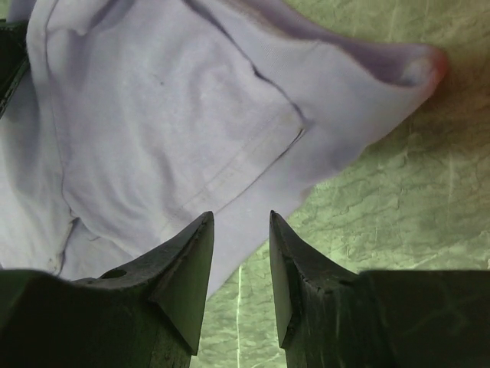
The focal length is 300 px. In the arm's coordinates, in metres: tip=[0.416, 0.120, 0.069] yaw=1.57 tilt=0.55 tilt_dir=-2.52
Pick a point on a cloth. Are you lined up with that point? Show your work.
Cloth: at (158, 113)
Going straight down, the gripper lands at: (268, 182)
Offset right in the picture ~ -0.075 m
Offset up in the picture ~ 0.038 m
Picture right, in the arm's axes = (cos(yaw), sin(yaw)) = (cos(1.57), sin(1.57)) = (0.001, 1.000)
Picture up, in the arm's axes = (-sin(yaw), cos(yaw)) = (-1.000, 0.001)
Move = offset right * picture right + offset up * picture up = -0.075 * (0.001, 1.000) + 0.038 * (-1.000, 0.001) = (-0.038, -0.075) m
Goal = tip + move = (0.416, 0.120) + (-0.038, -0.075) = (0.378, 0.045) m
Distance to move = sqrt((-0.038)**2 + (-0.075)**2) = 0.084 m
Lined up (within 0.02 m)? 0.084 >= 0.02, so no
